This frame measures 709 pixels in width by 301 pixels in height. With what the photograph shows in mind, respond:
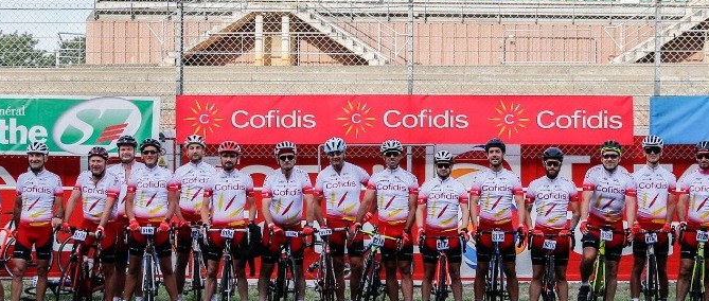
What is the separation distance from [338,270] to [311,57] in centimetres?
907

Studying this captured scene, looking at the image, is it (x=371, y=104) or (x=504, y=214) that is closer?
(x=504, y=214)

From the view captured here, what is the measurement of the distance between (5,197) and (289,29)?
7.61 metres

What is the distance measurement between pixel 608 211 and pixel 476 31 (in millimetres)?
10983

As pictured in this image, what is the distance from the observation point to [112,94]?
1790 centimetres

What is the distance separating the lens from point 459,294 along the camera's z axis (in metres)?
12.3

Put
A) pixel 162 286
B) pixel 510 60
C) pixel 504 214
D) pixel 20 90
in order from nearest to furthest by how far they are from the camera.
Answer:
pixel 504 214, pixel 162 286, pixel 20 90, pixel 510 60

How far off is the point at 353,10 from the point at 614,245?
1024 centimetres

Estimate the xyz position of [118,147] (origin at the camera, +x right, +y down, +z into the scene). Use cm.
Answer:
(-253, -3, 1384)

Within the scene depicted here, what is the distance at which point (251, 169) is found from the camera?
1695cm

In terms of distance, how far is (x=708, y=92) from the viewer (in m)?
19.2

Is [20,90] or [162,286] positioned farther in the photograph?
[20,90]

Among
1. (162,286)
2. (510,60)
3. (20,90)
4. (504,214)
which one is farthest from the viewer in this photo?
(510,60)

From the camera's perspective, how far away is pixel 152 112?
1607 centimetres

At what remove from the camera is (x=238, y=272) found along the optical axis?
12.5 meters

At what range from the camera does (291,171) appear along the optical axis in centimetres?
1270

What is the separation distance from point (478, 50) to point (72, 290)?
39.0ft

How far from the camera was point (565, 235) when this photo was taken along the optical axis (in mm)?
12346

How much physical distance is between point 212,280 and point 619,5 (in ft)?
41.8

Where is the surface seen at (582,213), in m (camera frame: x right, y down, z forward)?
(2.41, 0.67, 13.43)

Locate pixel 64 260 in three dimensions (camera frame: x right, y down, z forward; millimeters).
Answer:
(-2900, 1098, 12938)

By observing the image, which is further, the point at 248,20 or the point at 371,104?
the point at 248,20

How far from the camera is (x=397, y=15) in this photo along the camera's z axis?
2254 cm
